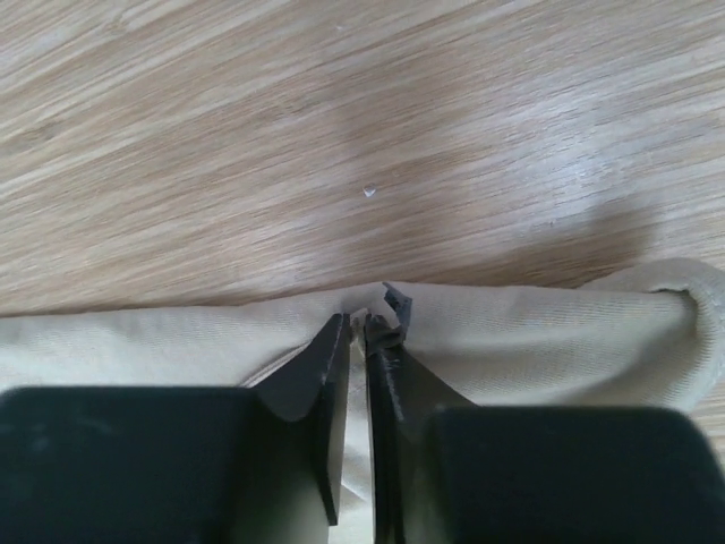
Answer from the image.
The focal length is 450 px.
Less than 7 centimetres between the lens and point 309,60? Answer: no
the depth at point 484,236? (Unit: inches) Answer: That's 5 inches.
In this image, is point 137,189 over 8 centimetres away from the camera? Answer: yes
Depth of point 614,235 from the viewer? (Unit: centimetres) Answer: Point 614,235 sits about 13 centimetres away.
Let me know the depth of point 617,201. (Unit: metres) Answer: Its depth is about 0.13 metres.
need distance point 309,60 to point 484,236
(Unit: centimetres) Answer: Roughly 7 centimetres in a straight line.
